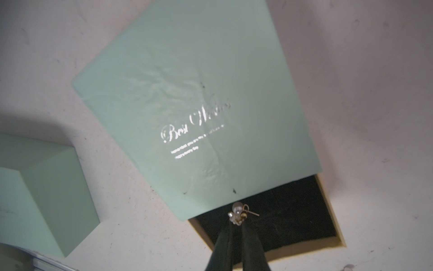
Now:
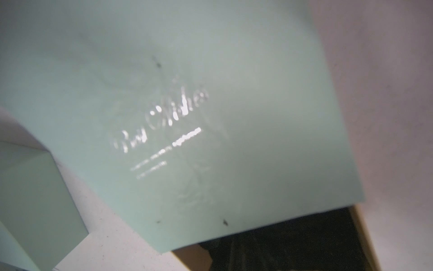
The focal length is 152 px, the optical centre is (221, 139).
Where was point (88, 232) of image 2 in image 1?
[99, 221]
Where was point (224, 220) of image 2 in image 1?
[233, 189]
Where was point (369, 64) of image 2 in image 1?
[330, 86]
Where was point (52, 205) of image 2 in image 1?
[73, 194]
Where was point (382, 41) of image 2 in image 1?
[337, 73]
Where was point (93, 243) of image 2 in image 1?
[102, 232]
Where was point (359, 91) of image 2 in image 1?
[324, 104]
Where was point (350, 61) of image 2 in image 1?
[318, 84]
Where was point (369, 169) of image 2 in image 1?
[333, 158]
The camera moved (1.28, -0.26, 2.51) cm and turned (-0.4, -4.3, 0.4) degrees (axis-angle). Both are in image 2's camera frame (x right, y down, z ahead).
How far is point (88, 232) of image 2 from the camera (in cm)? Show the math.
In image 1: (99, 221)
Lens distortion: small, but non-square pixels can throw off triangulation
Estimated depth ≈ 14.9 cm
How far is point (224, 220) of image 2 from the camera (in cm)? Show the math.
In image 1: (233, 189)
Lens distortion: small, but non-square pixels can throw off triangulation
Estimated depth ≈ 6.0 cm
